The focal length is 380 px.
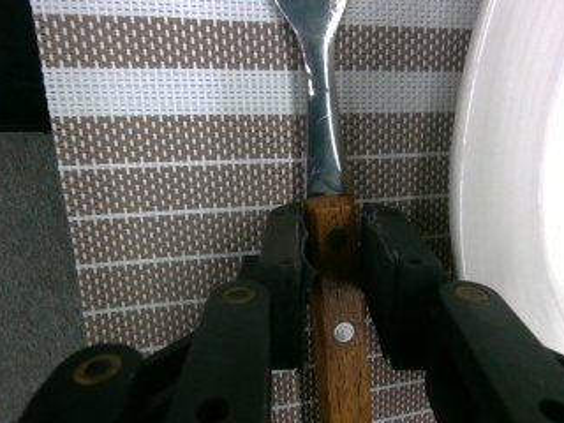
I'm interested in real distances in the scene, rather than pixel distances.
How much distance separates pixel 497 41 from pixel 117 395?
0.088 metres

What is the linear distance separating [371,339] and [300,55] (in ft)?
0.248

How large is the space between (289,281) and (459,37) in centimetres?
8.5

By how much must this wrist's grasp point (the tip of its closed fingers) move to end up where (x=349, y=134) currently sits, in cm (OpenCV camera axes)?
(0.5, -2.7, -0.8)

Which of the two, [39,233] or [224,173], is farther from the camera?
[39,233]

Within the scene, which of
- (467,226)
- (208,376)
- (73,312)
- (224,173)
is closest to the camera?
(208,376)

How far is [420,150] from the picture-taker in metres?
0.108

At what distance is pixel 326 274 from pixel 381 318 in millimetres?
15

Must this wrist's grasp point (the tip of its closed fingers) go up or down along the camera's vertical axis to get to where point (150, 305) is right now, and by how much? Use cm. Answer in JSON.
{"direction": "down", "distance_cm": 1.9}

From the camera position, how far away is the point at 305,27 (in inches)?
3.65

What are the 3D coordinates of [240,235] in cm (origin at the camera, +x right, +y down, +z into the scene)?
(-1.1, 0.6, 10.4)

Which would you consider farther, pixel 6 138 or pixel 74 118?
pixel 6 138

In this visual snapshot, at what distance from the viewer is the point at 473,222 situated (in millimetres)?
79

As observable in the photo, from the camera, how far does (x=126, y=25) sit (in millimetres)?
89

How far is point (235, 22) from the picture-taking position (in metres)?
0.092

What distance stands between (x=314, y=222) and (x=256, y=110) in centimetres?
3.5

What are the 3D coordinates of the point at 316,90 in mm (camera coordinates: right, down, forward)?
(9, -31, 97)

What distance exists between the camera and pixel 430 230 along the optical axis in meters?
0.114

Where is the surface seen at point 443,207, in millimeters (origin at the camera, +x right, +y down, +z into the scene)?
(49, -1, 113)

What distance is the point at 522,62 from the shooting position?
0.077 meters

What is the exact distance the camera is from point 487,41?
70 mm

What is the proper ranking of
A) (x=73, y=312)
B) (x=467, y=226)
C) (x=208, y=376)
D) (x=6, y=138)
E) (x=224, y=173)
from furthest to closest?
(x=73, y=312), (x=6, y=138), (x=224, y=173), (x=467, y=226), (x=208, y=376)

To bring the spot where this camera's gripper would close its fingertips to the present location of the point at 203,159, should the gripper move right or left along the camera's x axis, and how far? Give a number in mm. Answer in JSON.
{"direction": "left", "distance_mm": 34}

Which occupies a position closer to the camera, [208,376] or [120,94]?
[208,376]

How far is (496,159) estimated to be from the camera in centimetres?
7.9

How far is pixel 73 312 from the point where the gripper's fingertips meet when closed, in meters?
0.729

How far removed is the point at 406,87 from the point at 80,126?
0.274 feet
